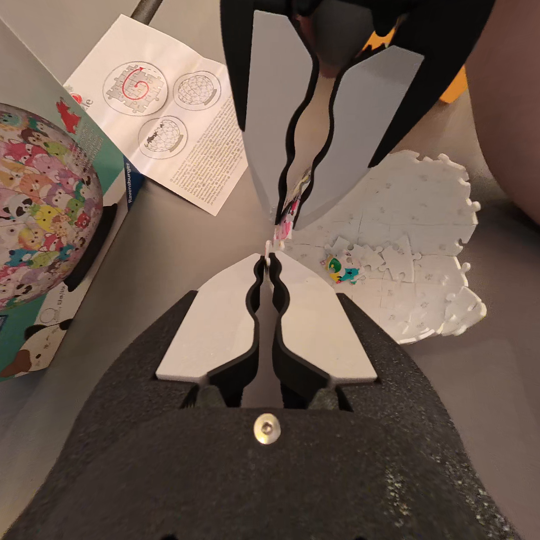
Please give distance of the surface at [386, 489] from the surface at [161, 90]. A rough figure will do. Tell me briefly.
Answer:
The straight-line distance between the surface at [386, 489] and the surface at [161, 90] is 33 cm.
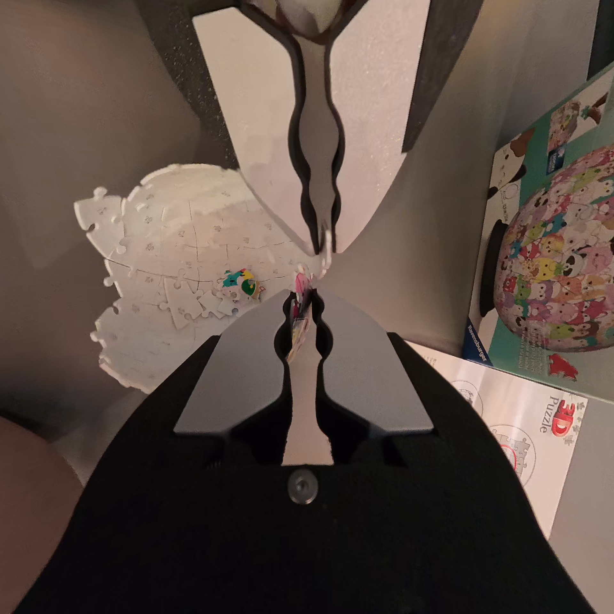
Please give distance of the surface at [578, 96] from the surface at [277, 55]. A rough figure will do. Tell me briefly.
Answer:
The straight-line distance between the surface at [578, 96] and the surface at [277, 55] is 21 cm.
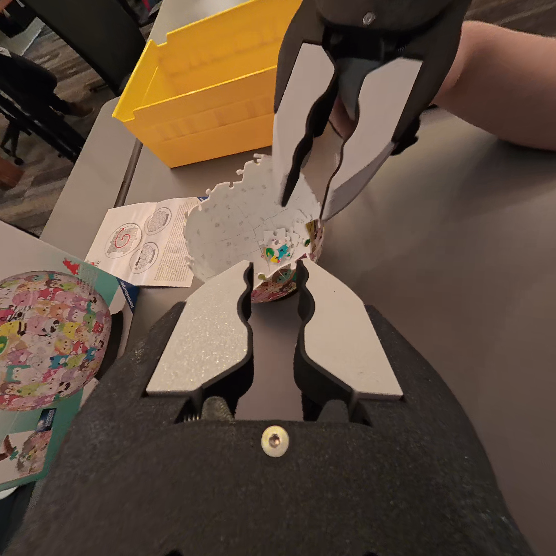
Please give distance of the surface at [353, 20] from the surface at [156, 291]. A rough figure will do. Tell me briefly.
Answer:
The straight-line distance between the surface at [353, 20] and the surface at [156, 291] is 31 cm.
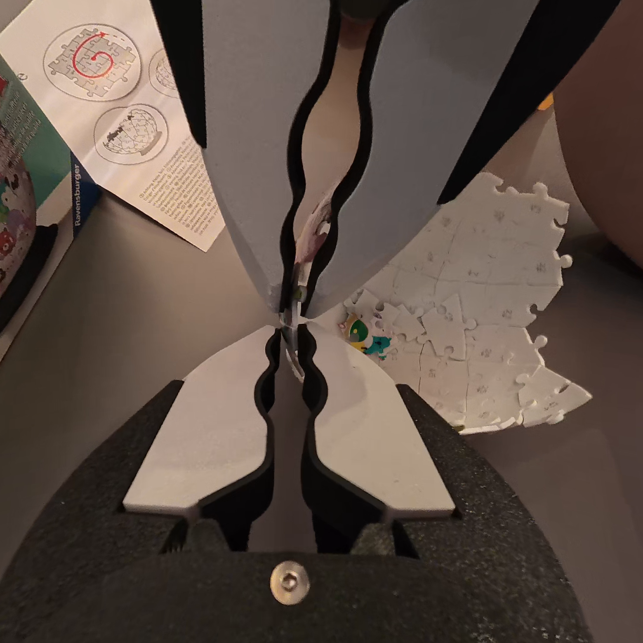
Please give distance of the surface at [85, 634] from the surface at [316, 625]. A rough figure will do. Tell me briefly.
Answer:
The straight-line distance between the surface at [85, 634] and the surface at [316, 625] is 3 cm.
